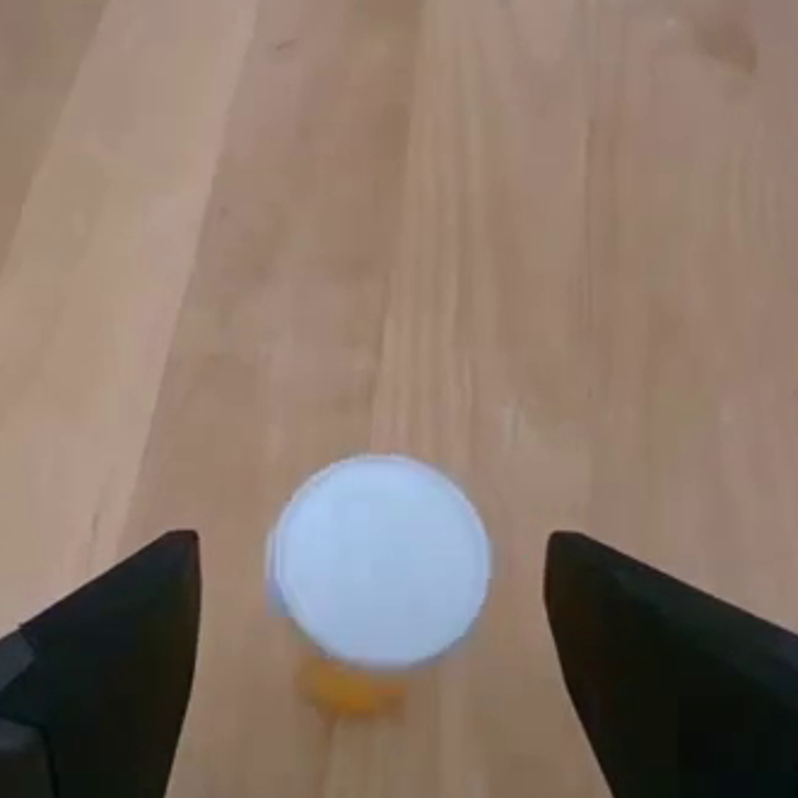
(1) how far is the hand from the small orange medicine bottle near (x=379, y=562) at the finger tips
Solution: Approx. 20mm.
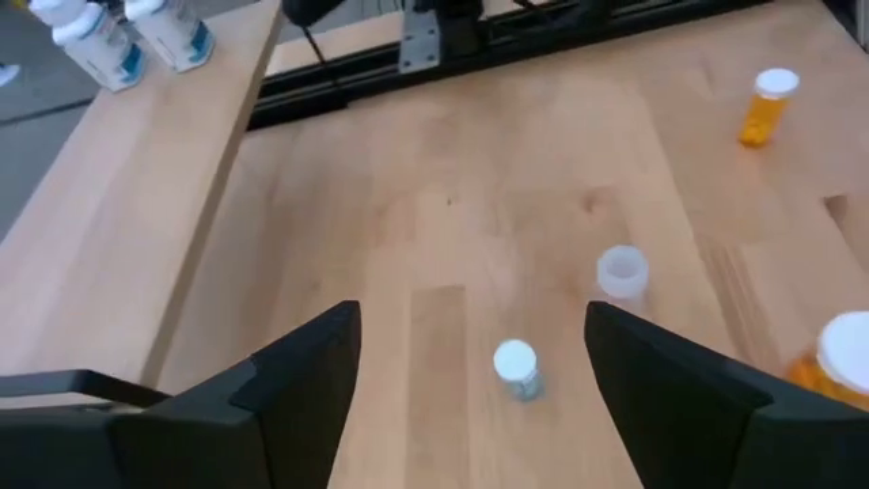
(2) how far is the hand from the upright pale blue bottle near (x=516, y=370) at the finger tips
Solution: Approx. 172mm.
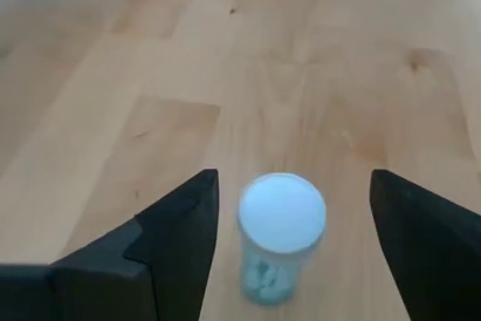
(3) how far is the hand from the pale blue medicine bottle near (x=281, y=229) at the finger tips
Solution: Approx. 12mm.
